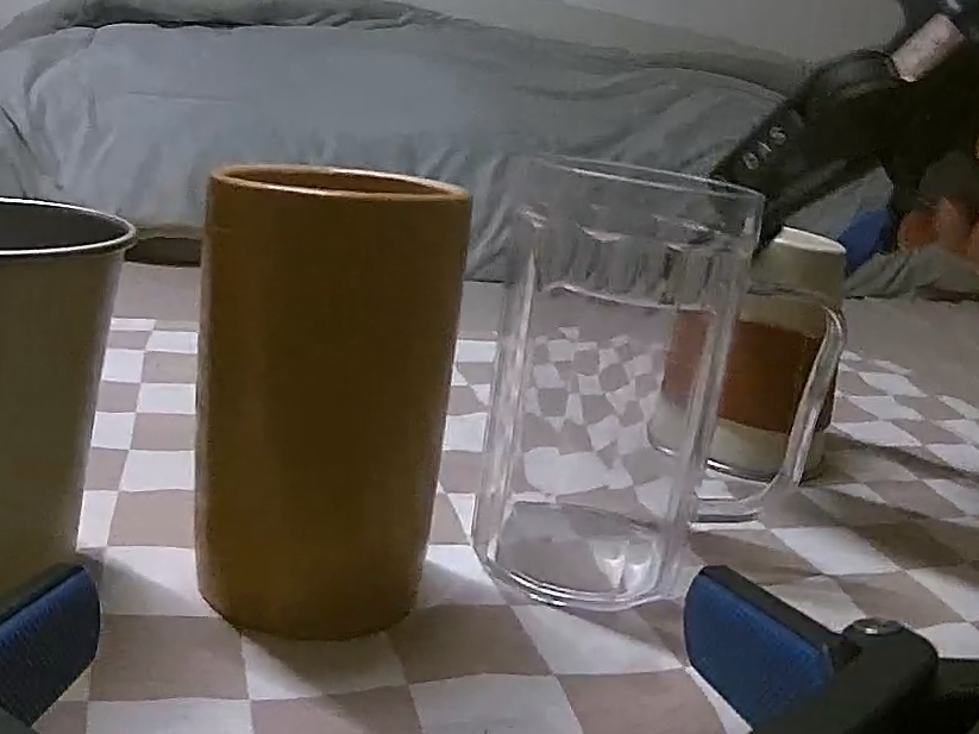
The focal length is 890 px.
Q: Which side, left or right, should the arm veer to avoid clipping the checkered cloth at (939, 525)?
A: left
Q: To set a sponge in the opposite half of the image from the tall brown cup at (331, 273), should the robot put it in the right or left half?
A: right
